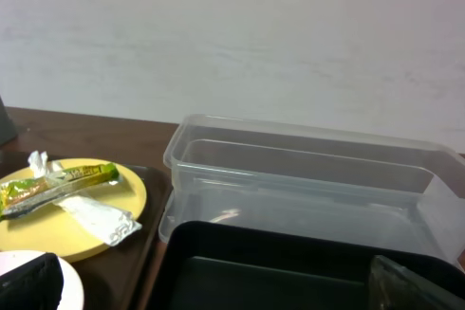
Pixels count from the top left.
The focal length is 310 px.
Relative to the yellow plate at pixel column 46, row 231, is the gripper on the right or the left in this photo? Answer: Right
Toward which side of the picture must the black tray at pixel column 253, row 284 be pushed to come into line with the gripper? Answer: Left
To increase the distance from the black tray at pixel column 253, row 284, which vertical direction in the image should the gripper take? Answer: Up
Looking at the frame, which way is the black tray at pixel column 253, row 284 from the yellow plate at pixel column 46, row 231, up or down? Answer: Down
